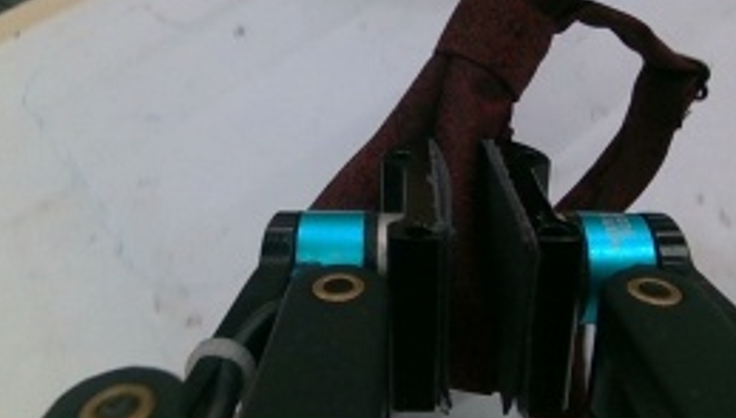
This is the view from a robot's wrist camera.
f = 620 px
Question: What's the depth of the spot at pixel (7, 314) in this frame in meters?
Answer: 0.211

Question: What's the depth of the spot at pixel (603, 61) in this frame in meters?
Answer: 0.229

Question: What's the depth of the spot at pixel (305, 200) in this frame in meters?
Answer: 0.216

